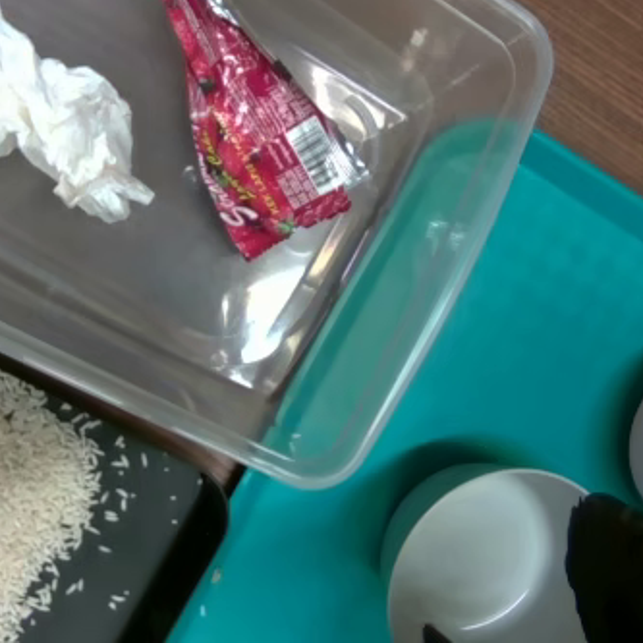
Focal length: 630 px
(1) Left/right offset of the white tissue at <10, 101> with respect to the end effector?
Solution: Left 3.9 inches.
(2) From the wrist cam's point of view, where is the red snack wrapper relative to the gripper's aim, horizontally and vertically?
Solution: Right 0.1 inches, up 0.1 inches.
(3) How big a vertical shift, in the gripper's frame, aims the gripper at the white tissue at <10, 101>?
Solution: Up 1.4 inches.
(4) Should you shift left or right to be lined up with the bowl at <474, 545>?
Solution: Right.
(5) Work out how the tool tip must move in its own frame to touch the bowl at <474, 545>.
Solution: Right 4.3 inches, down 7.6 inches, forward 6.7 inches.
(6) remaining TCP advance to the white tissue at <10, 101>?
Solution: Around 7.0 inches.
